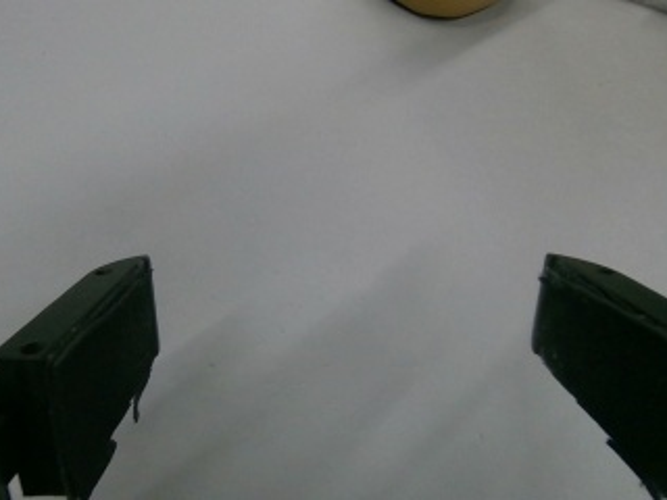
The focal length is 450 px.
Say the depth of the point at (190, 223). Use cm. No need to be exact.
14 cm
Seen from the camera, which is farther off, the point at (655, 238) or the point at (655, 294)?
The point at (655, 238)
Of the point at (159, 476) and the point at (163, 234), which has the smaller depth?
The point at (159, 476)
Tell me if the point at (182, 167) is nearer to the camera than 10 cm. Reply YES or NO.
NO
